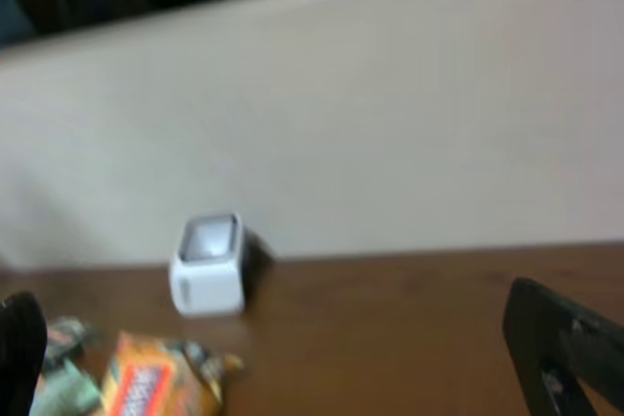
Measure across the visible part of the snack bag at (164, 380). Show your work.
Real size ≈ 10.4 cm
Edges: (107, 373), (222, 388)
Apparent size = √((222 − 107)² + (388 − 373)²) = 116 px
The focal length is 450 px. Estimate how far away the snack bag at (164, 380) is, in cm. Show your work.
Depth = focal length × real size ÷ apparent size = 450 × 10.4 ÷ 116 = 40.3 cm
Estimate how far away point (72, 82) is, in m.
0.679
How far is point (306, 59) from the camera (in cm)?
58.9
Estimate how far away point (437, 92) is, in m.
0.561
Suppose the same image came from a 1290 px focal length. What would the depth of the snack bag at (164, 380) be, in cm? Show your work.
Depth = focal length × real size ÷ apparent size = 1290 × 10.4 ÷ 116 = 115.7 cm
